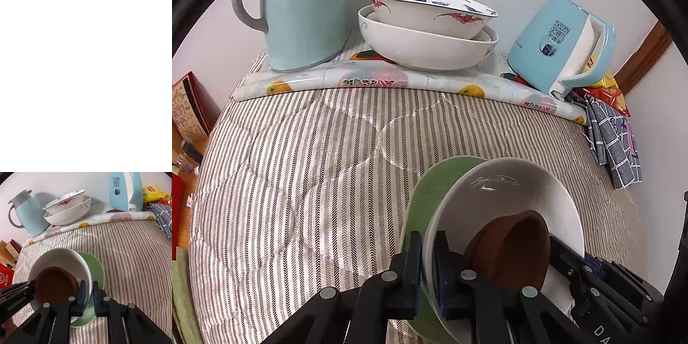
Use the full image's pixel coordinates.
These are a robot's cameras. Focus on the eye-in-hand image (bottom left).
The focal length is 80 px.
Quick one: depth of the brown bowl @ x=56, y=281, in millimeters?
around 123 mm

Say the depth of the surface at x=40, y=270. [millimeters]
around 140 mm

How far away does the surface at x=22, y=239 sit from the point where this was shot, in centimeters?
around 51.6 cm

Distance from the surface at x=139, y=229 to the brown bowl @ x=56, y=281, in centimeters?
around 26.9 cm

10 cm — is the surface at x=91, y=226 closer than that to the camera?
no

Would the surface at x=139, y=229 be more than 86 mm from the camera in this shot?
yes

